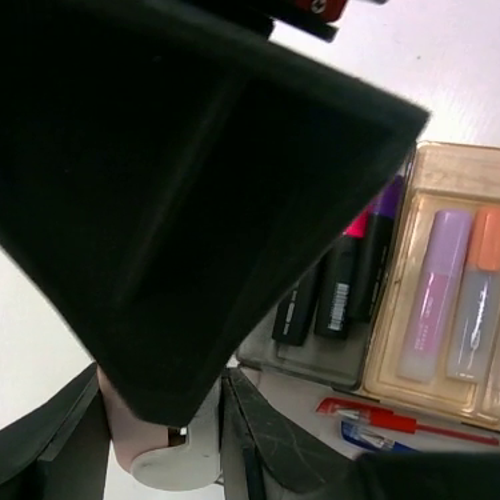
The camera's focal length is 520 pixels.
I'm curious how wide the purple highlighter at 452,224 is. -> 1.0 inches
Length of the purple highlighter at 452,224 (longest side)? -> 4.7 inches
